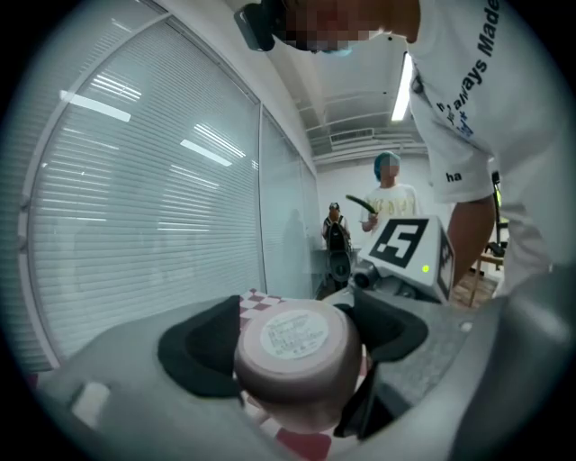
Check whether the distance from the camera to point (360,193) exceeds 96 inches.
yes
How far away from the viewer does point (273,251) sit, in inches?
47
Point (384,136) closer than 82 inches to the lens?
no
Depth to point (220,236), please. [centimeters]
69
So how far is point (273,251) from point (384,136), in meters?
3.82
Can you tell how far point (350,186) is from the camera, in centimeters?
335
